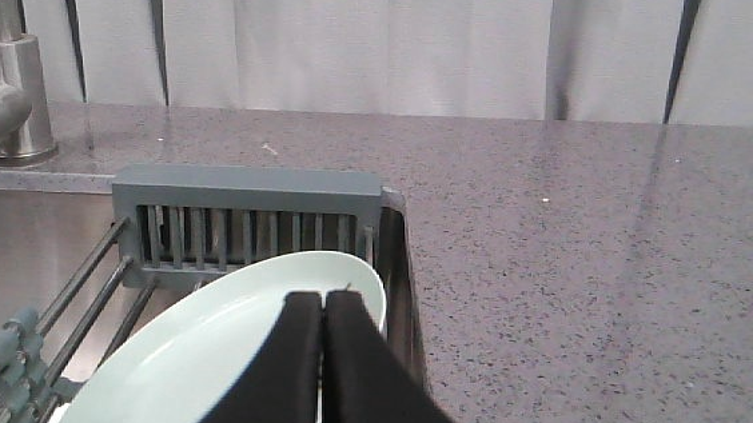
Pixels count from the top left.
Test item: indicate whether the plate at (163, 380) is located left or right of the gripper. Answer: I'm going with left.
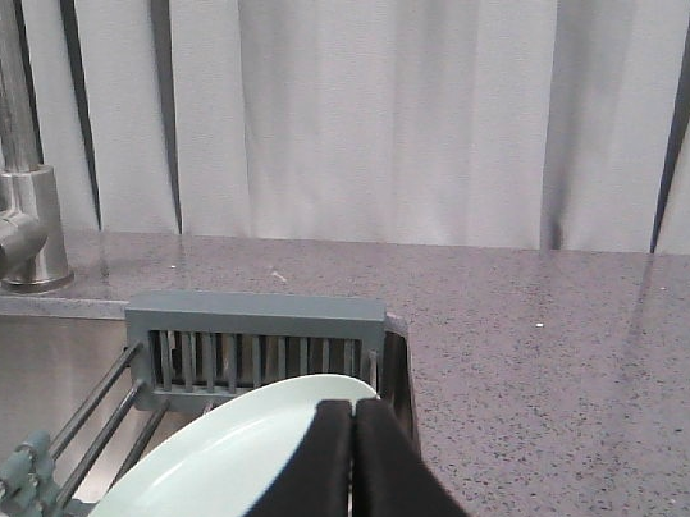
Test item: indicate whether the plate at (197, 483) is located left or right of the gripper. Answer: I'm going with left.
